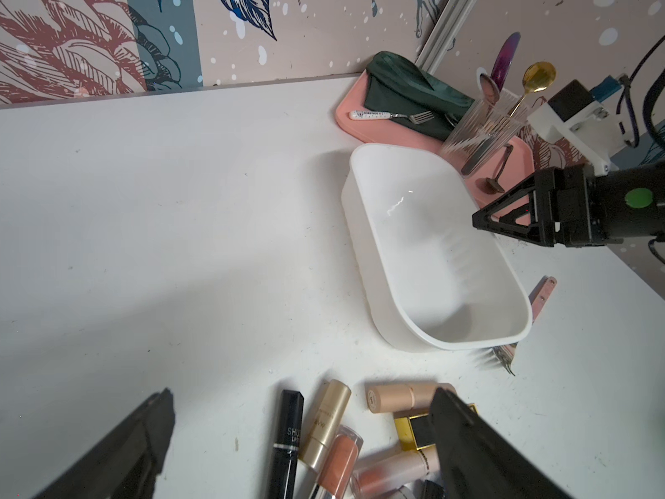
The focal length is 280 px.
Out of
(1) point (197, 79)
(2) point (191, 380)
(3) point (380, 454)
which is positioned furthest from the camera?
(1) point (197, 79)

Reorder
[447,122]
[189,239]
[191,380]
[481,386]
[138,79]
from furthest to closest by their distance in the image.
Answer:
[447,122] > [138,79] > [481,386] > [189,239] > [191,380]

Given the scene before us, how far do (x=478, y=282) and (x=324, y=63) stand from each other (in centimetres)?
49.0

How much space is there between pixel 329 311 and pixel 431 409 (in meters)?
0.203

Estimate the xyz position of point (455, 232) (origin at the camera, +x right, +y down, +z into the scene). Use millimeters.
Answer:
(157, -21, 388)

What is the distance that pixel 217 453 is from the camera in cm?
20.9

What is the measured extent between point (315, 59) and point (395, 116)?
196 millimetres

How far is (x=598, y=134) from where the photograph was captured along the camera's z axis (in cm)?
27.7

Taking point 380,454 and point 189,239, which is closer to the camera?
point 380,454

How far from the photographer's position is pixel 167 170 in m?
0.318

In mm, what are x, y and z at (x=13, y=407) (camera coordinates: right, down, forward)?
(-226, 105, 177)

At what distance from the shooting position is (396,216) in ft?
1.335

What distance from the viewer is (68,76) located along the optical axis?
1.093ft

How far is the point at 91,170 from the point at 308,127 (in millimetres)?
299

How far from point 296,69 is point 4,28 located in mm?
412

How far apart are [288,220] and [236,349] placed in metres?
0.152

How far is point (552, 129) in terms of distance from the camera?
287 millimetres

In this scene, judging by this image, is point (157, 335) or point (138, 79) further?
point (138, 79)

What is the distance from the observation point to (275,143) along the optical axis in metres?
0.406

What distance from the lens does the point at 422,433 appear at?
0.261 m

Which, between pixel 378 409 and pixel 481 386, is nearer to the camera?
pixel 378 409

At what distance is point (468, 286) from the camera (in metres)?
0.369

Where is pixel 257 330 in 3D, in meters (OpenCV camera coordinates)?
(-0.073, 0.072, 0.264)
